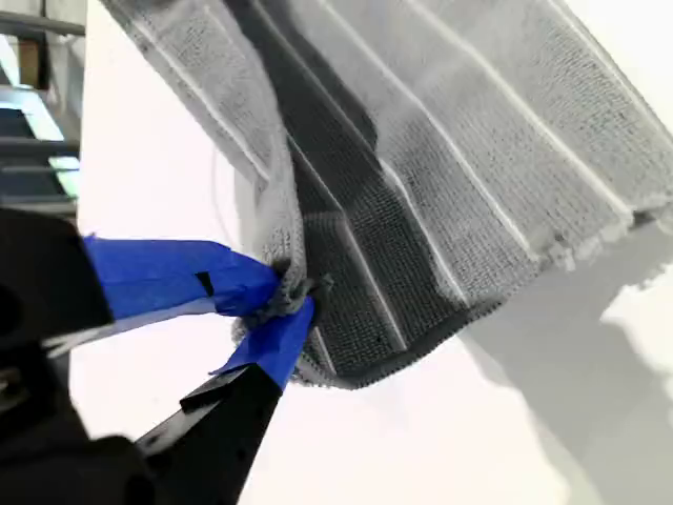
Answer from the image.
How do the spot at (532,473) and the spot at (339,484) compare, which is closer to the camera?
The spot at (532,473)

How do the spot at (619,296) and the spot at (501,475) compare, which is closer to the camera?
The spot at (619,296)

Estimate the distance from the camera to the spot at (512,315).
19.0 cm

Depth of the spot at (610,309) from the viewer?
16.7 cm

